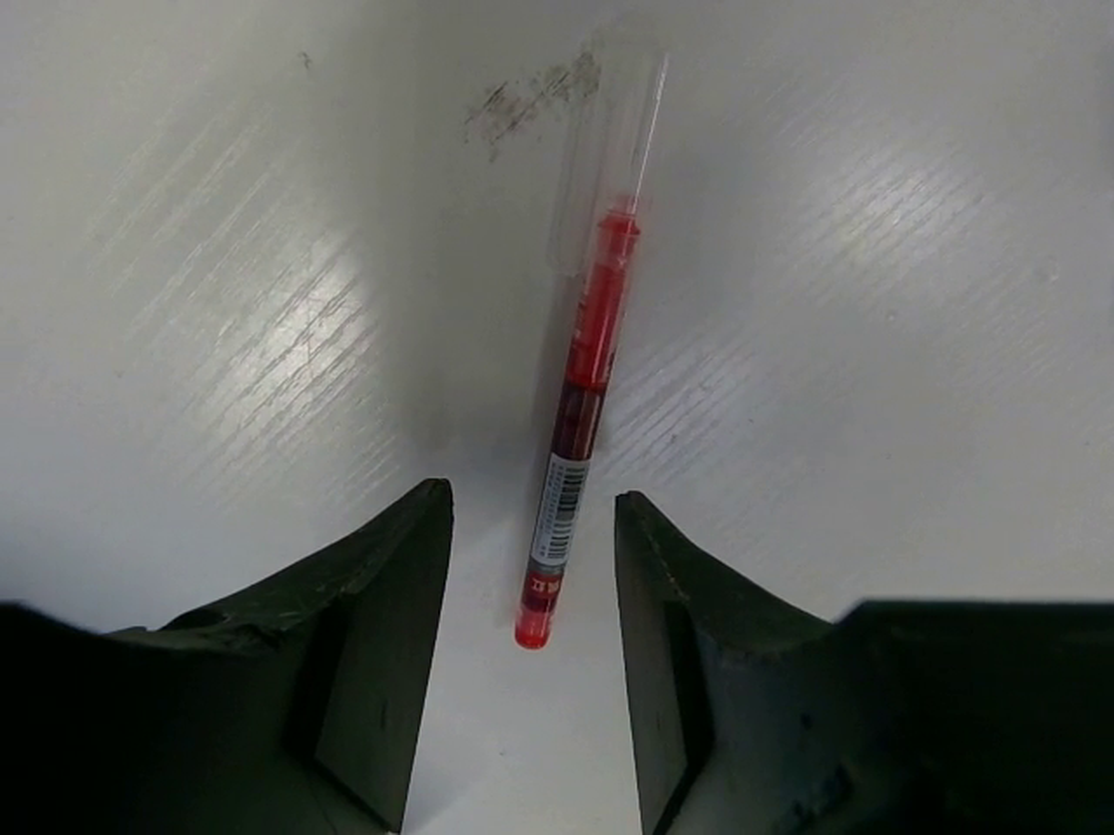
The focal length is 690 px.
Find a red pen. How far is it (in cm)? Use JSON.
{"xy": [597, 227], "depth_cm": 14.0}
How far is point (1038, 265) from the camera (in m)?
0.15
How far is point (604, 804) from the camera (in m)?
0.22
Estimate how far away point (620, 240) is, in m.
0.14
